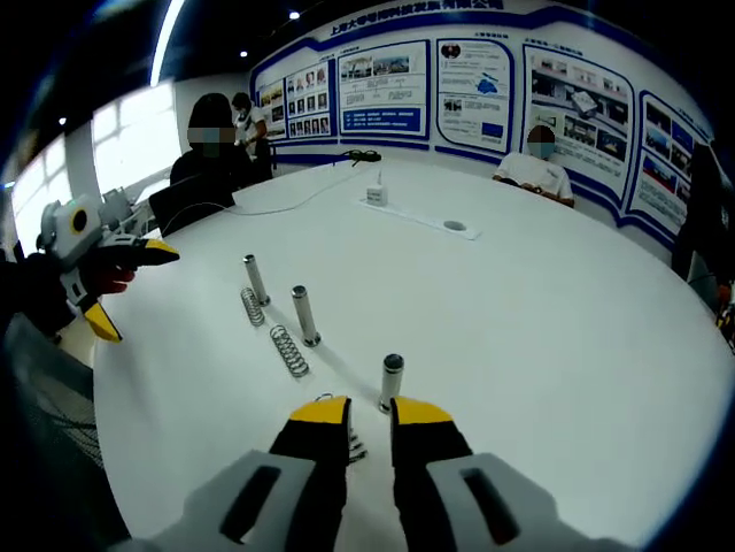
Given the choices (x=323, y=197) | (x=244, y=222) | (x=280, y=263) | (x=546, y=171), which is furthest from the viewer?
(x=546, y=171)

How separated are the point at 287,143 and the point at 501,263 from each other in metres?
3.94

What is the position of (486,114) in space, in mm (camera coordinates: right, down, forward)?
(929, -1375, 1439)

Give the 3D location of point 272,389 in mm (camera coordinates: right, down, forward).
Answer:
(-78, 82, 166)

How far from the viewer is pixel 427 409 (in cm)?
8.8

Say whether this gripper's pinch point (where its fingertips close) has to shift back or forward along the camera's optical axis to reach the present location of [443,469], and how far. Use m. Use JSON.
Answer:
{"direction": "back", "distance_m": 0.075}

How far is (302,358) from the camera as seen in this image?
0.19m

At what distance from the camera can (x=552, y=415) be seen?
13.3 centimetres

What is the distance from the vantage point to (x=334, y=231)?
0.39 metres

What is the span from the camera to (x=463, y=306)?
0.791ft

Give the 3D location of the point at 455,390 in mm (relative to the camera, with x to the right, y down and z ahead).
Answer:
(64, 81, 166)

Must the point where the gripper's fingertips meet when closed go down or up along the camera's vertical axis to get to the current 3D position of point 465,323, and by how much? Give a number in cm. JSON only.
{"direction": "up", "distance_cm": 2.3}

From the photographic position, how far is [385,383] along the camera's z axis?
134 mm

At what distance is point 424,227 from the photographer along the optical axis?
398 mm

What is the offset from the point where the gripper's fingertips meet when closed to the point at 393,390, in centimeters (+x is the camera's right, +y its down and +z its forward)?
(0.9, 0.2, 1.1)

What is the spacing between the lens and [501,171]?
4.551 feet

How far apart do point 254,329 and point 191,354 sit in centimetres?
7.6

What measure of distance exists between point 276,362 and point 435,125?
2279 mm

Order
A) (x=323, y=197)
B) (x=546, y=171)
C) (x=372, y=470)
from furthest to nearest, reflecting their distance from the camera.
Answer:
1. (x=546, y=171)
2. (x=323, y=197)
3. (x=372, y=470)

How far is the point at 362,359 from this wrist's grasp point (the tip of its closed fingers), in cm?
6.8

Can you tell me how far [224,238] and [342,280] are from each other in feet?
0.91

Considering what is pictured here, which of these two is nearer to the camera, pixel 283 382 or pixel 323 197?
pixel 283 382

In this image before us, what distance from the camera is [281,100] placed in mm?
2772

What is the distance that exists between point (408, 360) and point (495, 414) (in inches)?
3.35

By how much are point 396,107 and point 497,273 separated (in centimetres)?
234.6

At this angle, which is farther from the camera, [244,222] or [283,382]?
[244,222]
